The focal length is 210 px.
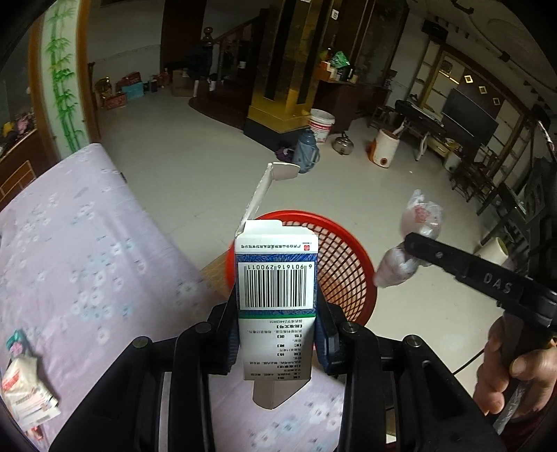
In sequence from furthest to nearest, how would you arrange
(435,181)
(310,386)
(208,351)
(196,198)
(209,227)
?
(435,181) → (196,198) → (209,227) → (310,386) → (208,351)

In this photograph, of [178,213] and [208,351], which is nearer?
[208,351]

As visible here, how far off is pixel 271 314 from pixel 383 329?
1249 millimetres

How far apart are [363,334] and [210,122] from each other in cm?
264.0

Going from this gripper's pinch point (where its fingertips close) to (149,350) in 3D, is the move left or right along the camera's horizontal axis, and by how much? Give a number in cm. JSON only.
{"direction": "left", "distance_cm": 4.7}

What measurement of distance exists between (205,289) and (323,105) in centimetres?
246.5

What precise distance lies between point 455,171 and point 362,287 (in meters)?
4.17

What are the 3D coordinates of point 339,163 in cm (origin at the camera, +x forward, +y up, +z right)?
(204.9, 69.4, 63.5)

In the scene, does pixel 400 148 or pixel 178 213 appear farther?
pixel 400 148

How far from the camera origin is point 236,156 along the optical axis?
1803mm

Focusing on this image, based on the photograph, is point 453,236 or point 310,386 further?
point 453,236

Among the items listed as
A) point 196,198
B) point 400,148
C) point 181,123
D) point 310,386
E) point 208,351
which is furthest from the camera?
point 400,148

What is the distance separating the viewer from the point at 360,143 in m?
2.57

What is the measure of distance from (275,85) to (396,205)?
5.095 feet

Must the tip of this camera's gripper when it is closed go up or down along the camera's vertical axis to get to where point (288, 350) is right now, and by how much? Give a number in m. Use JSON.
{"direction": "down", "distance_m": 0.022}

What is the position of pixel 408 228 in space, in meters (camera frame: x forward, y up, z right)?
(0.163, 0.003, 0.116)

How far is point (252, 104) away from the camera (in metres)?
1.79

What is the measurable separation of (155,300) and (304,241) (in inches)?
9.19

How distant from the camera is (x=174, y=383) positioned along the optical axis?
0.150ft

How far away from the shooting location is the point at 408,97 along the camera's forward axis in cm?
339.5

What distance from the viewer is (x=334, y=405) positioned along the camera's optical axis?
18.0 centimetres

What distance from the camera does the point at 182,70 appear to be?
7.959 ft

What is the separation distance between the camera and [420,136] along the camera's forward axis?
276.9cm

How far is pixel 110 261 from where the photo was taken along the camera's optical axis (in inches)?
9.78

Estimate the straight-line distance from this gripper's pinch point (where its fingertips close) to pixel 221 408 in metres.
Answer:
0.17

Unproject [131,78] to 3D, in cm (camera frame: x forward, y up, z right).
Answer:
(243.7, 278.7, -265.4)

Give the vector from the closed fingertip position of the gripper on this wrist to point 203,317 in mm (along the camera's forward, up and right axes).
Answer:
(97, -67, -87)
